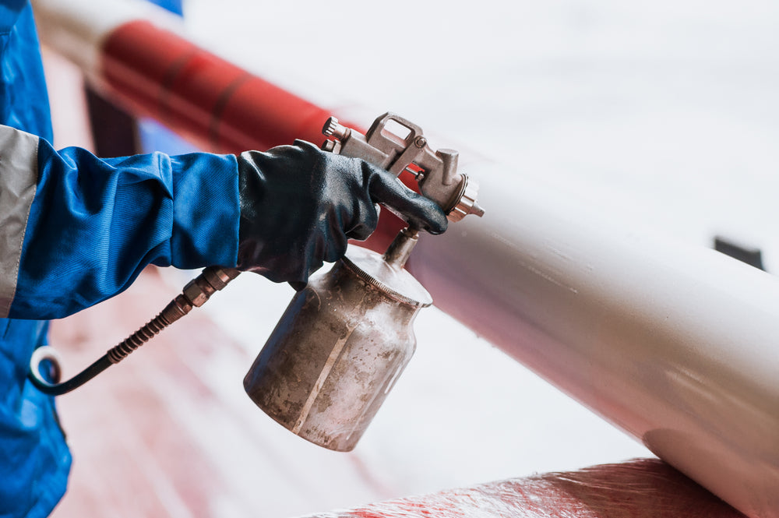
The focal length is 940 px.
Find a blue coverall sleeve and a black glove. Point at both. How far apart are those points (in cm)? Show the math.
Blue coverall sleeve: pixel (121, 224), depth ≈ 81.2 cm
Black glove: pixel (315, 209), depth ≈ 82.2 cm
Offset in the image plane ≈ 16.9 cm
Depth offset = 82.2 − 81.2 = 1.0 cm
Straight-line distance = √(offset in the image plane² + depth offset²) = √(16.9² + 1.0²) = 16.9 cm
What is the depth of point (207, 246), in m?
0.828
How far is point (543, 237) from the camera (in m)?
0.938
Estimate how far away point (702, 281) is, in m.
0.836
